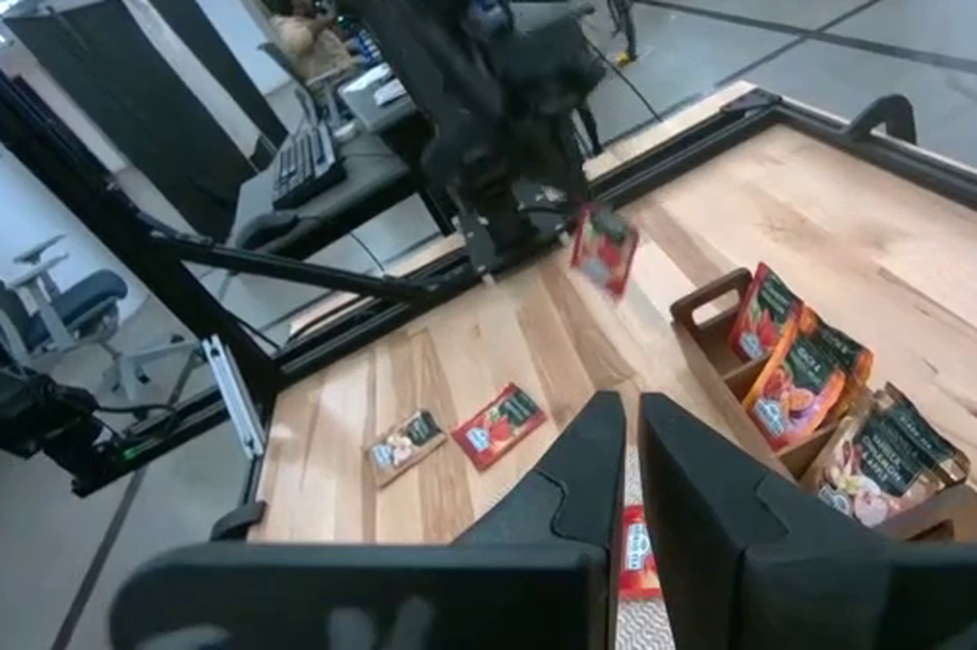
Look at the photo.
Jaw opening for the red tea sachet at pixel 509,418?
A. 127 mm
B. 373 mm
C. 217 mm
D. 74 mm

D

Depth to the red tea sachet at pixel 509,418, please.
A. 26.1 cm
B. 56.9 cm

B

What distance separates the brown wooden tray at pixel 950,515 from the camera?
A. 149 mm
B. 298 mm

B

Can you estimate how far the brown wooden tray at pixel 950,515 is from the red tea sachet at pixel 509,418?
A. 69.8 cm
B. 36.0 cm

B

